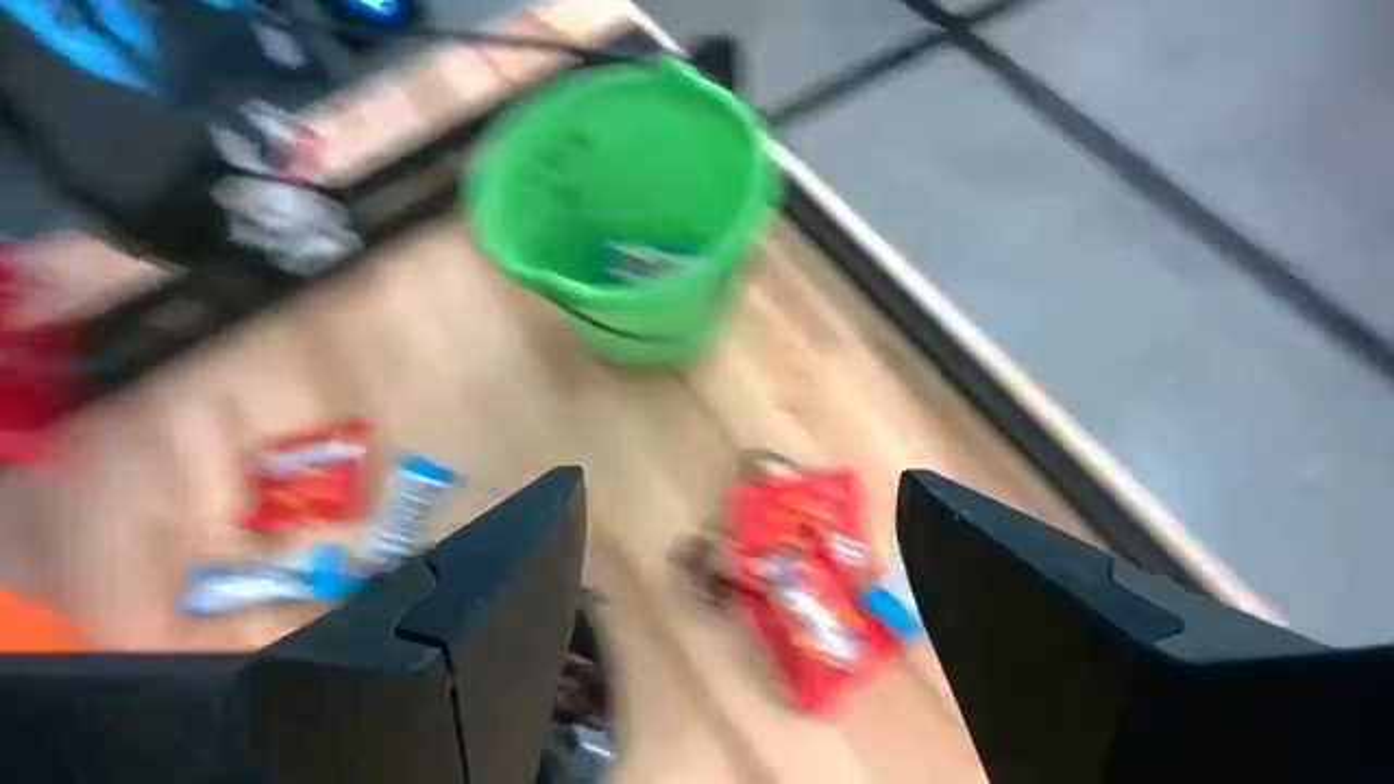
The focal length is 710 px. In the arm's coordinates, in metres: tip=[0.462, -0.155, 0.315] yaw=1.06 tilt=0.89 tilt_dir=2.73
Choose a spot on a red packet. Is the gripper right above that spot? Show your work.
Red packet: at (312, 464)
Spot straight below the gripper: (787, 714)
Gap right in the picture ~ -0.300 m
Gap up in the picture ~ 0.152 m
Picture right, in the arm's axes = (cos(yaw), sin(yaw)) = (cos(1.06), sin(1.06)) = (0.489, 0.872)
Picture up, in the arm's axes = (-sin(yaw), cos(yaw)) = (-0.872, 0.489)
Move = gap right * picture right + gap up * picture up = -0.300 * (0.489, 0.872) + 0.152 * (-0.872, 0.489) = (-0.279, -0.187) m
New position = tip + move = (0.462, -0.155) + (-0.279, -0.187) = (0.183, -0.342) m
Length of the move = sqrt((-0.279)**2 + (-0.187)**2) = 0.336 m
Lined up (within 0.02 m)? 0.336 >= 0.02, so no
